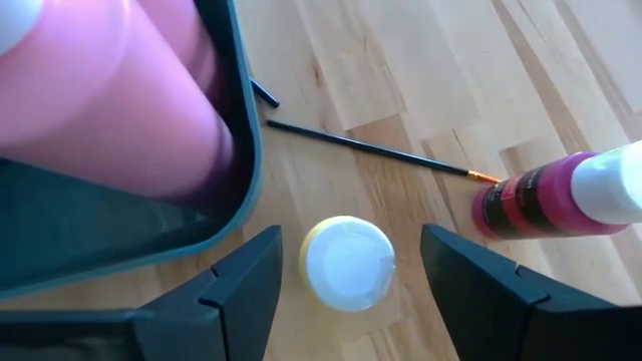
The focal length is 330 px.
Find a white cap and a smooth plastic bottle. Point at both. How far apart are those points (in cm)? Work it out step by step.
White cap: pixel (607, 175), depth: about 10.9 cm
Smooth plastic bottle: pixel (576, 197), depth: about 12.1 cm
Offset in the image plane: about 0.8 cm
Depth offset = 12.1 - 10.9 = 1.2 cm
Distance = sqrt(offset in the image plane^2 + depth offset^2) = sqrt(0.8^2 + 1.2^2) = 1.4 cm
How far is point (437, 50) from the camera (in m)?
0.222
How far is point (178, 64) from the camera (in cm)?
9.5
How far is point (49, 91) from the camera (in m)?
0.061
